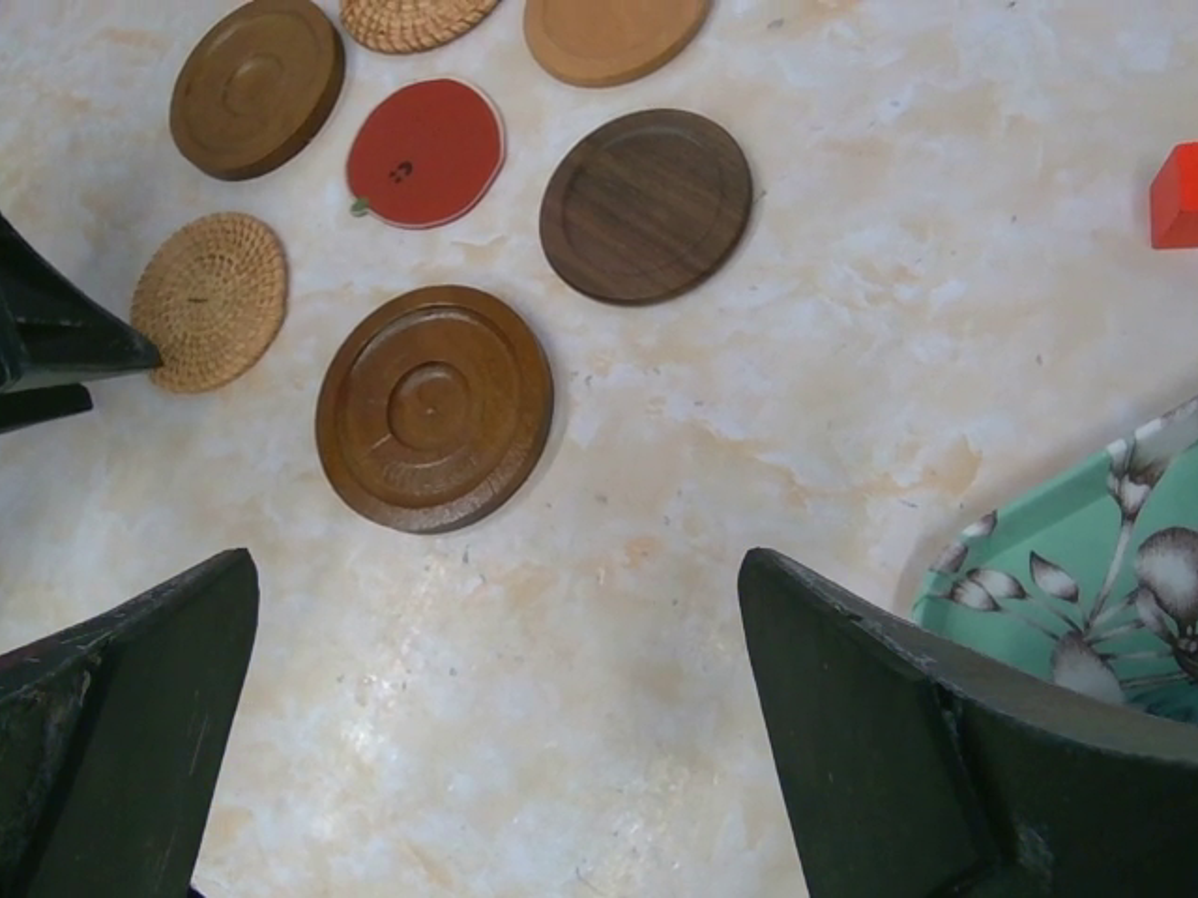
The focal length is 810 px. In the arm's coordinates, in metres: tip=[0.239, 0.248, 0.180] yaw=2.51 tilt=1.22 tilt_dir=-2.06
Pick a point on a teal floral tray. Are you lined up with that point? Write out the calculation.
Teal floral tray: at (1127, 584)
Spot straight below the gripper: (670, 647)
Offset right in the image ≈ 0.144 m
Offset up in the image ≈ 0.013 m
Image right, in the arm's axes = (cos(yaw), sin(yaw)) = (cos(2.51), sin(2.51)) = (-0.807, 0.590)
Image up, in the arm's axes = (-sin(yaw), cos(yaw)) = (-0.590, -0.807)
Move = offset right × image right + offset up × image up = 0.144 × (-0.807, 0.590) + 0.013 × (-0.590, -0.807) = (-0.124, 0.074) m
Target = tip + move = (0.239, 0.248) + (-0.124, 0.074) = (0.115, 0.322) m
Distance to move = √((-0.124)² + 0.074²) = 0.144 m
Lined up (within 0.02 m)? 0.144 ≥ 0.02, so no
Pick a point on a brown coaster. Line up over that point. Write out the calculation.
Brown coaster: at (433, 416)
Spot straight below the gripper: (670, 647)
Offset right in the image ≈ -0.094 m
Offset up in the image ≈ 0.100 m
Image right, in the arm's axes = (cos(yaw), sin(yaw)) = (cos(2.51), sin(2.51)) = (-0.807, 0.590)
Image up, in the arm's axes = (-sin(yaw), cos(yaw)) = (-0.590, -0.807)
Move = offset right × image right + offset up × image up = -0.094 × (-0.807, 0.590) + 0.100 × (-0.590, -0.807) = (0.017, -0.136) m
Target = tip + move = (0.239, 0.248) + (0.017, -0.136) = (0.256, 0.112) m
Distance to move = √(0.017² + (-0.136)²) = 0.137 m
Lined up to begin with (within 0.02 m)? 0.137 ≥ 0.02, so no
